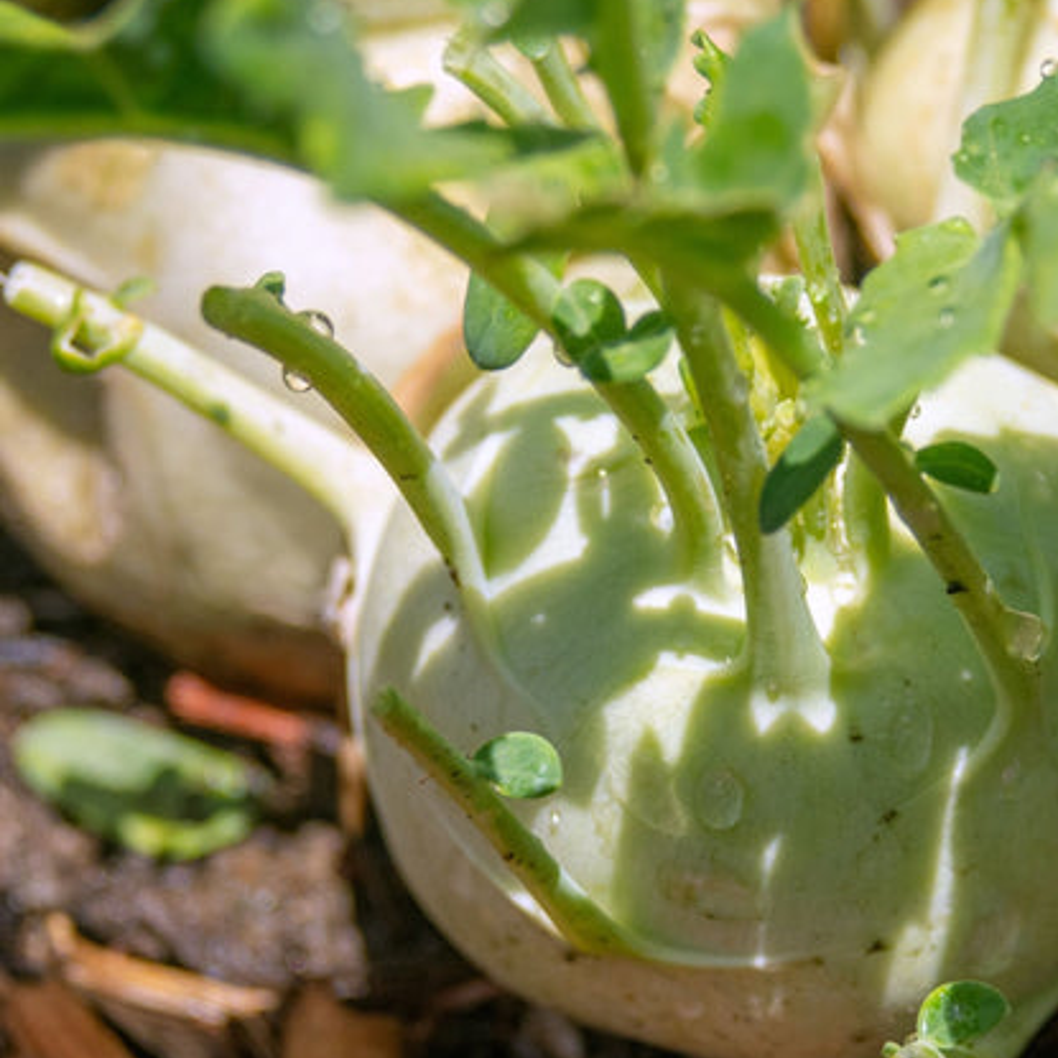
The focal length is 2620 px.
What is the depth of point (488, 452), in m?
0.248
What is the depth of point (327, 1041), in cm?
28.8
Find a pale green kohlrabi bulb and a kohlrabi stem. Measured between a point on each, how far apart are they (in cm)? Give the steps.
Pale green kohlrabi bulb: pixel (771, 783), depth ~ 22.9 cm
Kohlrabi stem: pixel (743, 483), depth ~ 21.0 cm
Gap in the image plane ~ 2.5 cm
Depth gap = 22.9 - 21.0 = 1.9 cm
Distance = sqrt(gap in the image plane**2 + depth gap**2) = sqrt(2.5**2 + 1.9**2) = 3.1 cm
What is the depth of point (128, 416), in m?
0.314
